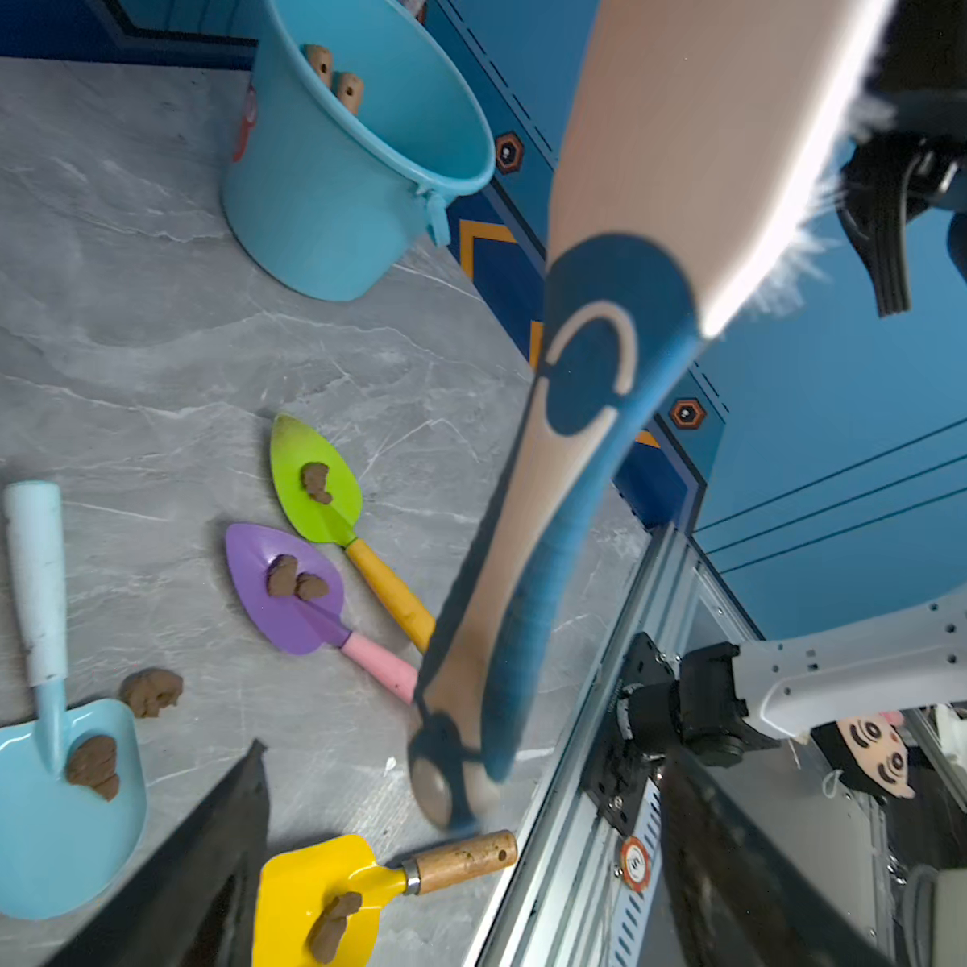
the bucket near <348, 167> relative to gripper ... 3.4 inches to the left, then 3.8 inches up, then 14.9 inches forward.
